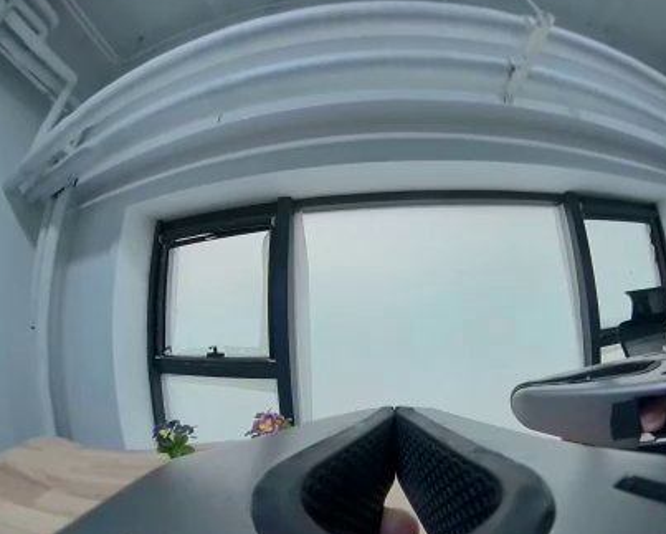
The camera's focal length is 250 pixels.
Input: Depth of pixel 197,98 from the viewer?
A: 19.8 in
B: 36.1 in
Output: B
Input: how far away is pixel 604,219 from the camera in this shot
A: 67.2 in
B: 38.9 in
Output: B
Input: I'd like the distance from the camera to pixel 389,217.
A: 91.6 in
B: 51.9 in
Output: B
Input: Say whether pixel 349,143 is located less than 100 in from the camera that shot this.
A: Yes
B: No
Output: A
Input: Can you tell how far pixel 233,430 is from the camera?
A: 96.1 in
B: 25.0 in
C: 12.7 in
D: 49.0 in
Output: D
